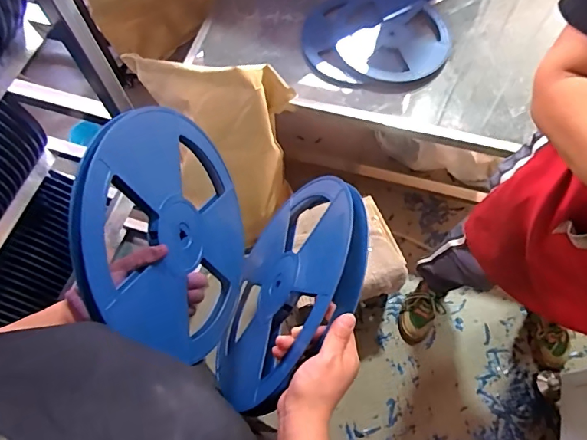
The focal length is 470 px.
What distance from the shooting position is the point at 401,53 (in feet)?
4.049

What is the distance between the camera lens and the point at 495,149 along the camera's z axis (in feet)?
3.744

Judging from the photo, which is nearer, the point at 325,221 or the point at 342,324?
the point at 342,324

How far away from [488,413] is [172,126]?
1.156 metres

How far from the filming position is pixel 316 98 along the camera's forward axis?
4.075ft

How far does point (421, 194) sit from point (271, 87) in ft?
2.070

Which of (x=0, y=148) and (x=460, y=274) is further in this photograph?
(x=460, y=274)

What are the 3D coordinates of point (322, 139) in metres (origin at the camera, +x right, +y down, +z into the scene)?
(0.098, -0.274, 1.608)

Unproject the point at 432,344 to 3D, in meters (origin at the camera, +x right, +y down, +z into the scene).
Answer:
(0.396, 0.354, 1.335)

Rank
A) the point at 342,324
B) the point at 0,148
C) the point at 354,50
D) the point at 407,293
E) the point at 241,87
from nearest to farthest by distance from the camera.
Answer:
1. the point at 342,324
2. the point at 0,148
3. the point at 241,87
4. the point at 354,50
5. the point at 407,293

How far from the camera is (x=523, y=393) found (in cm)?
128.4

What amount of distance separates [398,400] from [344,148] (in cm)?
81.1

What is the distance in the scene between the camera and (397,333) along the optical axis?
4.511ft

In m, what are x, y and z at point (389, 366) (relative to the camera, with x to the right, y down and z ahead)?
(0.272, 0.416, 1.329)

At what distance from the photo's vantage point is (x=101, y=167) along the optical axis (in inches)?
19.21

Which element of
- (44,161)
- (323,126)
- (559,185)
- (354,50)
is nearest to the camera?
(559,185)

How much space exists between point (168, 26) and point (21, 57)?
1260mm

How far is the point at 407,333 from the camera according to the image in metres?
1.355

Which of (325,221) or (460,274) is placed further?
(460,274)

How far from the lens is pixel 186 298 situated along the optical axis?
1.935 feet

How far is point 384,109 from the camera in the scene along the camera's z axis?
120.6 cm

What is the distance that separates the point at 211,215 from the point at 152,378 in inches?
12.84

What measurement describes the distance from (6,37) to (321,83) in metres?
0.799
